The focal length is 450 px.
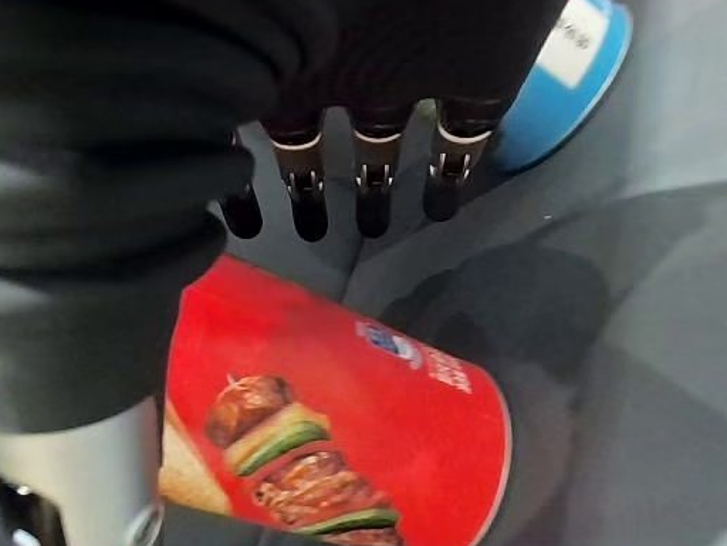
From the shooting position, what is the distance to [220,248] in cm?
6.4

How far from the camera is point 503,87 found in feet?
0.310

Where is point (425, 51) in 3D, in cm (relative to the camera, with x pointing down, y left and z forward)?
(-3.8, -1.0, 8.0)

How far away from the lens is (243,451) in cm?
10.5

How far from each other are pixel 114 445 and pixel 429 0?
7.9 centimetres

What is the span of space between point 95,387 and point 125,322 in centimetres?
1.1

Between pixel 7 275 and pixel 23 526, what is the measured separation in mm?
36

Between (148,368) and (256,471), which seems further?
(256,471)

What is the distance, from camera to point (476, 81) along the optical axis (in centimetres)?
9.0

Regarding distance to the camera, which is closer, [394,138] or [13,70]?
[13,70]

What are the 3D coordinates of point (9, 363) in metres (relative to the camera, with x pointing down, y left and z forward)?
(0.011, 0.044, 0.053)

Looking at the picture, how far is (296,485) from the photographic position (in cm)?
10.9

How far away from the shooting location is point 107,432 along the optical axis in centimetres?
6.0

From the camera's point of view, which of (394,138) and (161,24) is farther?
(394,138)

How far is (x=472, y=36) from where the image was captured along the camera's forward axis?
7.7 cm

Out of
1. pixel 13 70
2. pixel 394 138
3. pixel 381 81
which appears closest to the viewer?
pixel 13 70

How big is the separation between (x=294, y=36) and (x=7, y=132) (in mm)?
35

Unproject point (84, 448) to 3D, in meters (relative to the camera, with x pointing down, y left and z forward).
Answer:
(0.024, 0.038, 0.059)

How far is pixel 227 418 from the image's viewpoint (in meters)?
0.103

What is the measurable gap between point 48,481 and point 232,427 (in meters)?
0.049

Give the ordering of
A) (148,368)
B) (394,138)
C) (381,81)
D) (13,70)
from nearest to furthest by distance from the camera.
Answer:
(13,70) → (148,368) → (381,81) → (394,138)

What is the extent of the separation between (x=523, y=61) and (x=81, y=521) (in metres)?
0.106

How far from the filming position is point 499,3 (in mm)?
71
